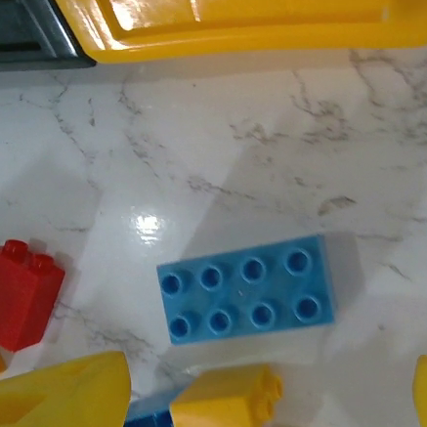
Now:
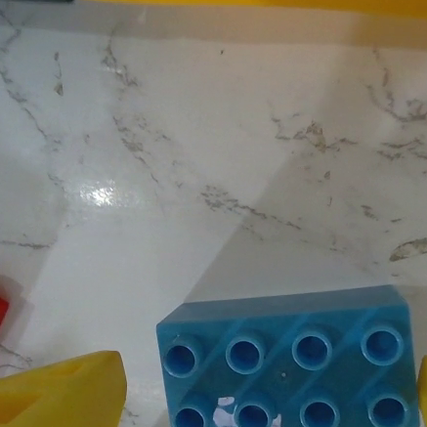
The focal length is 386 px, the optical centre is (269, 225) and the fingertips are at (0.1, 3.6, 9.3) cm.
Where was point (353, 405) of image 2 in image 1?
[285, 307]
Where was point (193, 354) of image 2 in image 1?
[179, 279]
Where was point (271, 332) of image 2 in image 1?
[229, 263]
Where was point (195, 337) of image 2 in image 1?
[181, 271]
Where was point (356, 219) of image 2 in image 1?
[291, 188]
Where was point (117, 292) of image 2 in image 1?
[135, 256]
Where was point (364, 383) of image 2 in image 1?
[291, 291]
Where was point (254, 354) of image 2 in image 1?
[217, 276]
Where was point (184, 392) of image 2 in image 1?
[176, 309]
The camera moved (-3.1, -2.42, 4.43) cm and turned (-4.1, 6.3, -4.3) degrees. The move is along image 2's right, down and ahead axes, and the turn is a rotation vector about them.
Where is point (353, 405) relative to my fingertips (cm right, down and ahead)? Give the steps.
Same point in image 1: (285, 307)
Lens distortion: small
Without the rotation = (285, 307) rotated by (4.1, -6.3, 4.3) degrees = (237, 278)
Disparity in y = 278 - 405 = -127 px
Pixels from centre = 278 - 225 = 53 px
Depth = (focal length * move down - pixels from centre * move ahead) / disparity = (386 * (-2.42) - 53 * 4.43) / (-127) = (-934.12 - 234.79) / (-127) = -1168.91 / (-127) = 9.2 cm
Right of the camera = (x - centre x) * depth / focal length = (353 - 269) * 9.2 / 386 = 2.0 cm
Down from the camera = (y - centre y) * depth / focal length = (405 - 225) * 9.2 / 386 = 4.3 cm
From the fingertips = (right, down, depth) - fingertips = (2.0, 4.3, 9.2) - (0.1, 3.6, 9.3) = (1.9, 0.7, -0.1) cm
Between the fingers? yes
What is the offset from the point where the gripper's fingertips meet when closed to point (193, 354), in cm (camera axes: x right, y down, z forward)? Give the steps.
Same point in image 1: (179, 279)
Lens distortion: small
Without the rotation = (179, 279) rotated by (4.1, -6.3, 4.3) degrees = (131, 244)
Disparity in y = 244 - 354 = -110 px
Pixels from centre = 244 - 225 = 19 px
Depth = (focal length * move down - pixels from centre * move ahead) / disparity = (386 * (-2.42) - 19 * 4.43) / (-110) = (-934.12 - 84.17) / (-110) = -1018.29 / (-110) = 9.3 cm
Right of the camera = (x - centre x) * depth / focal length = (193 - 269) * 9.3 / 386 = -1.8 cm
Down from the camera = (y - centre y) * depth / focal length = (354 - 225) * 9.3 / 386 = 3.1 cm
From the fingertips = (right, down, depth) - fingertips = (-1.8, 3.1, 9.3) - (0.1, 3.6, 9.3) = (-1.9, -0.5, 0.0) cm
Between the fingers? yes
